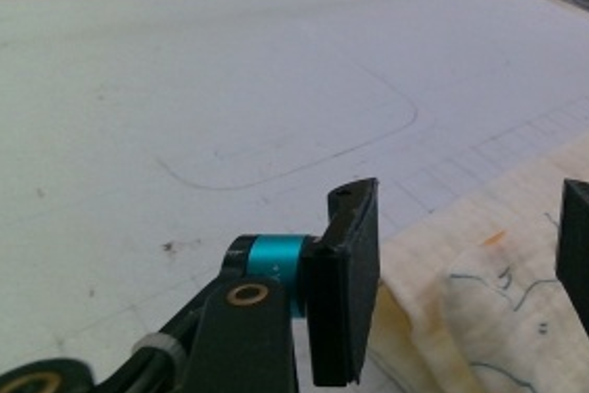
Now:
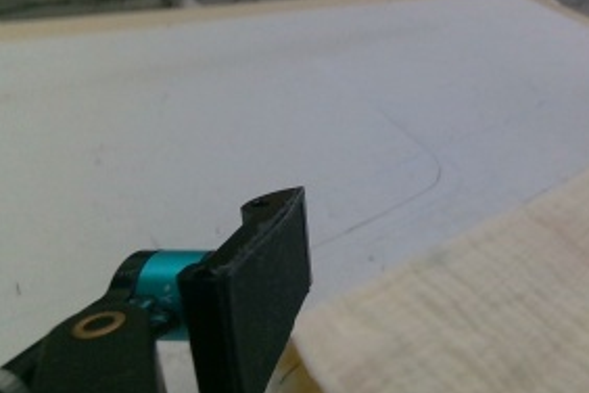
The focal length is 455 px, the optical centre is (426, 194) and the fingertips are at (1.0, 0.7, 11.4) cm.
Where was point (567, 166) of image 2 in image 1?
[532, 112]
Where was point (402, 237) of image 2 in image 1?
[383, 162]
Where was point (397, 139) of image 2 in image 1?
[376, 87]
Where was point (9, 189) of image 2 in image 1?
[19, 117]
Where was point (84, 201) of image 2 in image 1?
[92, 128]
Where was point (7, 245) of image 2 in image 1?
[25, 160]
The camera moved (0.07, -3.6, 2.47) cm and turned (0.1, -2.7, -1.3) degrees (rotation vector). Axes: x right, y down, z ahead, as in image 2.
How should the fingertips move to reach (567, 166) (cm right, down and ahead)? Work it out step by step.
Match in image 1: (532, 112)
Lens distortion: small
With the camera's turn undone = (532, 112) rotated by (-0.1, 2.7, 1.3) degrees = (557, 115)
Parallax in y = 115 - 166 = -51 px
Pixels from centre = 115 - 194 = -79 px
Depth = (focal length * move down - pixels from centre * move ahead) / parallax = (455 * (-3.6) - (-79) * 2.47) / (-51) = (-1638 - (-195.13)) / (-51) = -1442.87 / (-51) = 28.3 cm
Right of the camera = (x - centre x) * depth / focal length = (567 - 426) * 28.3 / 455 = 8.8 cm
Down from the camera = (y - centre y) * depth / focal length = (166 - 194) * 28.3 / 455 = -1.7 cm
From the fingertips = (right, down, depth) - fingertips = (8.8, -1.7, 28.3) - (1.0, 0.7, 11.4) = (7.8, -2.4, 16.9) cm
Would closing now pinch that exact spot? no
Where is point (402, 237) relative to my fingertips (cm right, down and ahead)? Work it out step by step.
Match in image 1: (383, 162)
Lens distortion: small
With the camera's turn undone = (383, 162) rotated by (-0.1, 2.7, 1.3) degrees = (405, 162)
Parallax in y = 162 - 237 = -75 px
Pixels from centre = 162 - 194 = -32 px
Depth = (focal length * move down - pixels from centre * move ahead) / parallax = (455 * (-3.6) - (-32) * 2.47) / (-75) = (-1638 - (-79.04)) / (-75) = -1558.96 / (-75) = 20.8 cm
Right of the camera = (x - centre x) * depth / focal length = (402 - 426) * 20.8 / 455 = -1.1 cm
Down from the camera = (y - centre y) * depth / focal length = (237 - 194) * 20.8 / 455 = 2.0 cm
From the fingertips = (right, down, depth) - fingertips = (-1.1, 2.0, 20.8) - (1.0, 0.7, 11.4) = (-2.1, 1.3, 9.4) cm
Would closing now pinch that exact spot? no
